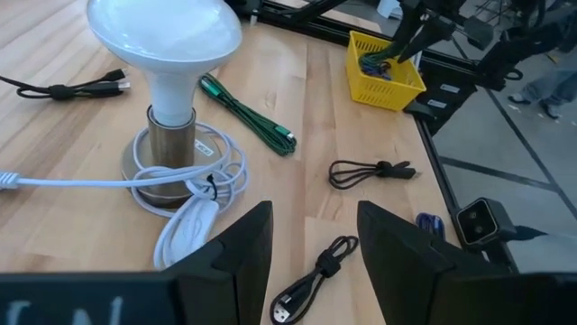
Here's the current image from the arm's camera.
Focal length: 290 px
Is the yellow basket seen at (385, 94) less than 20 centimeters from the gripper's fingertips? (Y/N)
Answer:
N
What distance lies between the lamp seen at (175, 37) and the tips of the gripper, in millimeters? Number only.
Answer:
143
